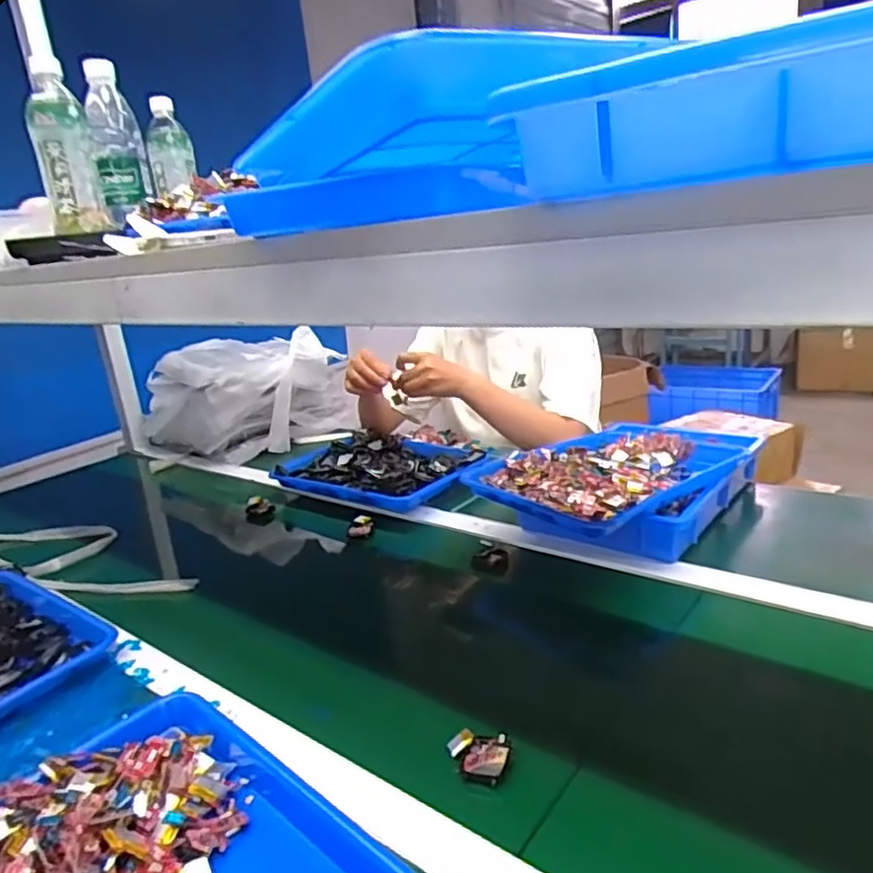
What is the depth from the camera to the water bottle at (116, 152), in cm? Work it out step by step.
Opposite edges: (88, 58), (124, 225)
Physical size across the line of sight ≈ 20.7 cm
Apparent size = √((124 - 88)² + (225 - 58)²) = 171 px
Focal length ≈ 660 px
Distance = focal length · physical size / apparent size = 660 · 20.7 / 171 = 79.9 cm
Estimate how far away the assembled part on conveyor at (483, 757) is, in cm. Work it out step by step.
Opposite edges: (446, 749), (511, 749)
Physical size across the line of sight ≈ 5.3 cm
Apparent size = 511 - 446 = 65 px
Distance = focal length · physical size / apparent size = 660 · 5.3 / 65 = 53.8 cm
